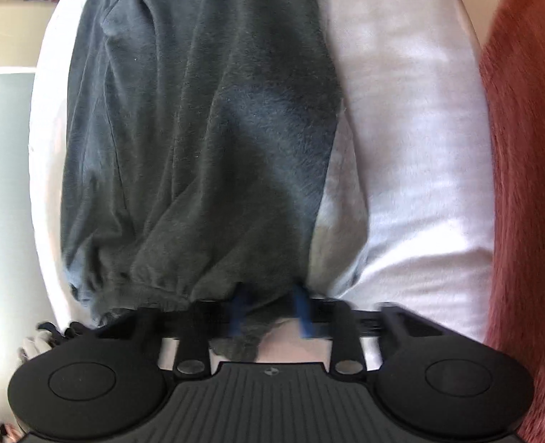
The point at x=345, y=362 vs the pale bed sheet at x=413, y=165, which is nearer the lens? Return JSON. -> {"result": "point at x=345, y=362"}
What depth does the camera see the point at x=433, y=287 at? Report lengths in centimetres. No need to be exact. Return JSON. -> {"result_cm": 11}
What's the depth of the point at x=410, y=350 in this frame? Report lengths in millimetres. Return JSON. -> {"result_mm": 60}
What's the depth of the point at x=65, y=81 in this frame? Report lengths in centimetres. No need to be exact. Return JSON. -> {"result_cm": 38}
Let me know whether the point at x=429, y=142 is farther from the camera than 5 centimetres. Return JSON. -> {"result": true}
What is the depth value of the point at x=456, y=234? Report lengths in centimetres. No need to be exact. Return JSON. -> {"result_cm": 10}
